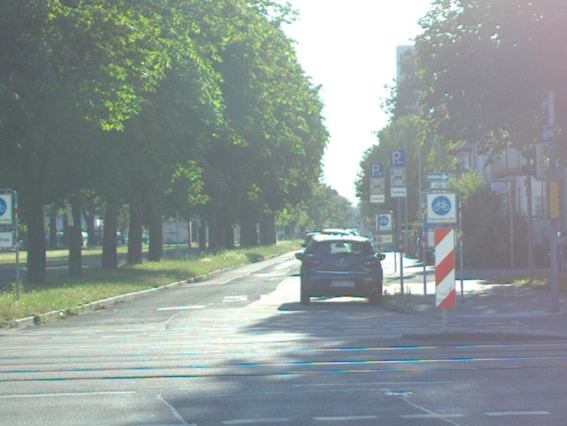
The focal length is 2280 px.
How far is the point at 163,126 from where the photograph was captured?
72128 mm

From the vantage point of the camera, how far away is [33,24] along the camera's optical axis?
4218cm

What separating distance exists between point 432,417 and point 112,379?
486 cm

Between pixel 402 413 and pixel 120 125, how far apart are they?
4906cm

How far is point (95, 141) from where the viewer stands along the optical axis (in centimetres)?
6512

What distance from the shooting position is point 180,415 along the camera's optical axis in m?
18.3

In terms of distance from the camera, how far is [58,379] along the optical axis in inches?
866

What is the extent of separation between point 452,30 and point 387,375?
1530 inches

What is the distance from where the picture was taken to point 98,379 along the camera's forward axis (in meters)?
21.6

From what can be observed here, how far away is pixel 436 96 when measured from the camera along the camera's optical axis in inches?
2411

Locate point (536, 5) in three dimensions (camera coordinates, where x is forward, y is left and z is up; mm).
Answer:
(47565, -5270, 4291)

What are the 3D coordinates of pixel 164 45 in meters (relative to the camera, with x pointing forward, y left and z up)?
(60.03, 3.09, 4.34)

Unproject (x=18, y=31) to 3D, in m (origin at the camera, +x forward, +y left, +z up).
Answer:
(43.38, 4.98, 3.38)

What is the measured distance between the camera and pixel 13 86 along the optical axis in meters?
46.1

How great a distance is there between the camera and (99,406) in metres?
18.8
